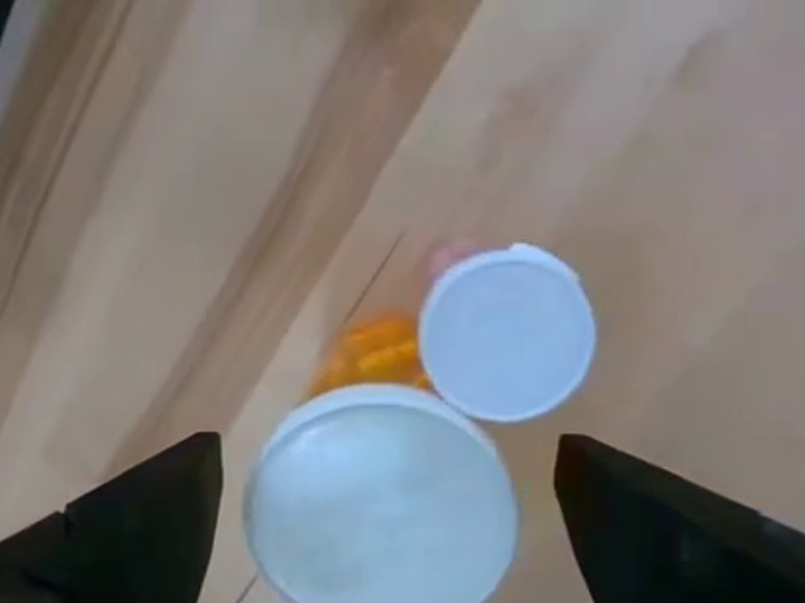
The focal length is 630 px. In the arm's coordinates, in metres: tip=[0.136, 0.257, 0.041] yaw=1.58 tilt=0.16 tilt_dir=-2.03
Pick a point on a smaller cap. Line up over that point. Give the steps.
Smaller cap: pixel (506, 331)
Spot straight below the gripper: (415, 371)
Error right in the image ≈ 0.018 m
Error up in the image ≈ 0.021 m
Image right, in the arm's axes = (cos(yaw), sin(yaw)) = (cos(1.58), sin(1.58)) = (-0.009, 1.000)
Image up, in the arm's axes = (-sin(yaw), cos(yaw)) = (-1.000, -0.009)
Move = error right × image right + error up × image up = 0.018 × (-0.009, 1.000) + 0.021 × (-1.000, -0.009) = (-0.021, 0.018) m
Goal = tip + move = (0.136, 0.257) + (-0.021, 0.018) = (0.115, 0.275) m
Length of the move = √((-0.021)² + 0.018²) = 0.028 m
Lined up before the move (within 0.02 m)? 0.028 ≥ 0.02, so no
